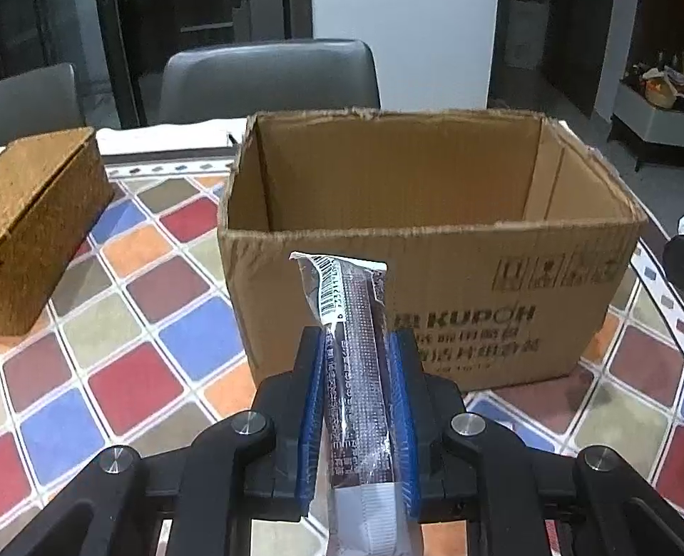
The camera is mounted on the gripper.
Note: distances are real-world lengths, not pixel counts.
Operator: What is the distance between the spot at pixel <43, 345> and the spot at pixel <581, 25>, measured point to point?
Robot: Close to 329.4 cm.
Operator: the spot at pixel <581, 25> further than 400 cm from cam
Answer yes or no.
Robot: no
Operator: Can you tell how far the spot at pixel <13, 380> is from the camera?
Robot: Depth: 30.2 cm.
